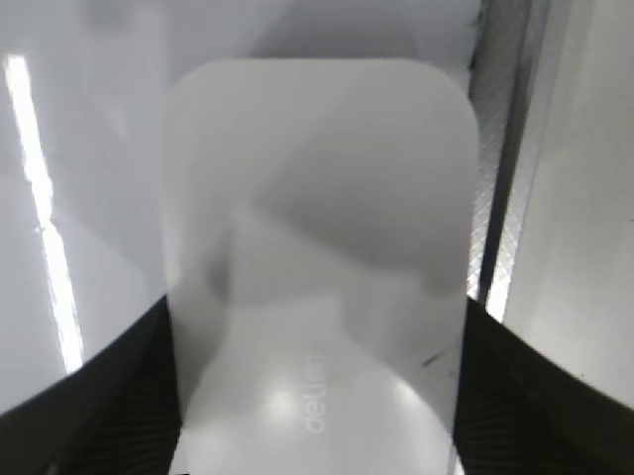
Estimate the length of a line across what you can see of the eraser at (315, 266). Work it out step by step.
True size: about 5.6 cm
Opposite edges: (165, 266), (467, 266)
Size in pixels = 467 - 165 = 302 px
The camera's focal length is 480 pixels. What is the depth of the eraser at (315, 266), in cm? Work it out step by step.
Distance from the camera = focal length * true size / size in pixels = 480 * 5.6 / 302 = 8.9 cm
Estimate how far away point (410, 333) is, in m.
0.092
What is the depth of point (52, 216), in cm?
13.2
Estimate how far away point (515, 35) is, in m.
0.106
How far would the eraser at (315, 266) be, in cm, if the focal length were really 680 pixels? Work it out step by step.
Distance from the camera = focal length * true size / size in pixels = 680 * 5.6 / 302 = 12.6 cm
